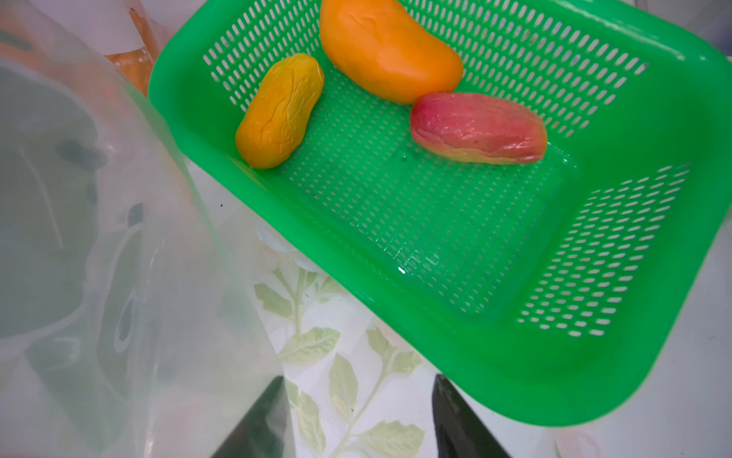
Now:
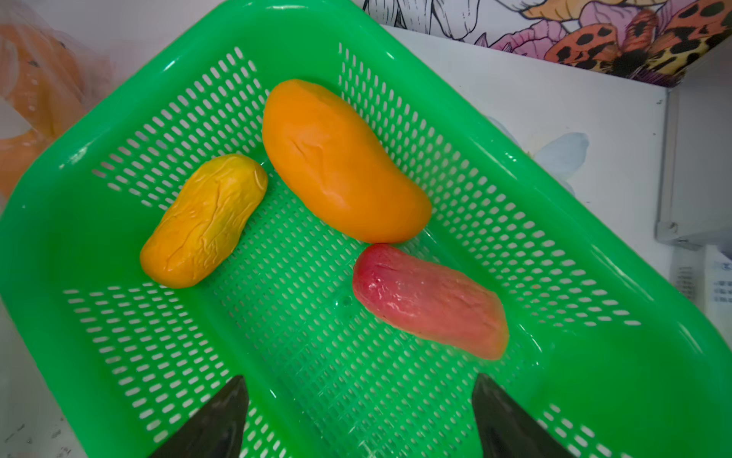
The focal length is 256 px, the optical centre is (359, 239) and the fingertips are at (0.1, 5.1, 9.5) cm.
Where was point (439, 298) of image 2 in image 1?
[487, 109]
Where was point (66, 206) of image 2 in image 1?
[187, 83]
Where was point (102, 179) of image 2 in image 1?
[208, 66]
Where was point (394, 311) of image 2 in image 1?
[451, 134]
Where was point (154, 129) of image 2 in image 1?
[243, 25]
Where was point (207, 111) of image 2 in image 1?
[277, 15]
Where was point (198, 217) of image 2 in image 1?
[281, 96]
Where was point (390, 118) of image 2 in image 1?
out of view
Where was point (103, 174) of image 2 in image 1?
[209, 61]
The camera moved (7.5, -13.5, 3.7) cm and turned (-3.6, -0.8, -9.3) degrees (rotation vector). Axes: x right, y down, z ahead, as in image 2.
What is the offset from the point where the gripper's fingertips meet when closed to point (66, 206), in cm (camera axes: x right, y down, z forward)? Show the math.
Same point in image 1: (187, 83)
Lens distortion: small
Without the rotation = (187, 83) rotated by (3.6, 0.8, 9.3) degrees = (214, 35)
Parallax in y = 35 - 206 = -171 px
Pixels from centre = 35 - 239 = -204 px
Depth = (focal length * move down - pixels from centre * move ahead) / parallax = (256 * (-13.5) - (-204) * 3.7) / (-171) = (-3456 - (-754.8)) / (-171) = -2701.2 / (-171) = 15.8 cm
Right of the camera = (x - centre x) * depth / focal length = (66 - 359) * 15.8 / 256 = -18.1 cm
Down from the camera = (y - centre y) * depth / focal length = (206 - 239) * 15.8 / 256 = -2.0 cm
Offset = (right, down, depth) - fingertips = (-18.1, -2.0, 15.8) - (0.1, 5.1, 9.5) = (-18.2, -7.1, 6.3) cm
Between the fingers? no
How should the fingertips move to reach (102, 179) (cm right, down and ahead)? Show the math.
Same point in image 1: (208, 66)
Lens distortion: small
Without the rotation = (208, 66) rotated by (3.6, 0.8, 9.3) degrees = (238, 20)
Parallax in y = 20 - 179 = -159 px
Pixels from centre = 20 - 239 = -219 px
Depth = (focal length * move down - pixels from centre * move ahead) / parallax = (256 * (-13.5) - (-219) * 3.7) / (-159) = (-3456 - (-810.3)) / (-159) = -2645.7 / (-159) = 16.6 cm
Right of the camera ≈ -16.7 cm
Down from the camera ≈ -3.7 cm
Offset = (right, down, depth) - fingertips = (-16.7, -3.7, 16.6) - (0.1, 5.1, 9.5) = (-16.8, -8.8, 7.1) cm
Between the fingers? no
